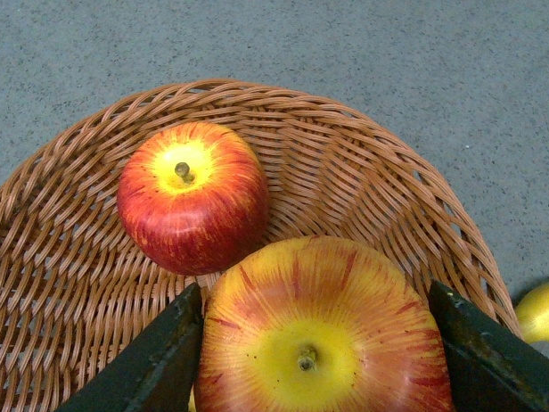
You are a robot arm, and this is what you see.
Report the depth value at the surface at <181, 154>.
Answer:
0.162 m
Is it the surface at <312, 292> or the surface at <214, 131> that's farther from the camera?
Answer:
the surface at <214, 131>
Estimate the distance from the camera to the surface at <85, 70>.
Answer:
0.292 m
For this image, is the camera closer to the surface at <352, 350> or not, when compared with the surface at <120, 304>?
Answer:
yes
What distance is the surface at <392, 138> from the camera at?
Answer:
0.189 m
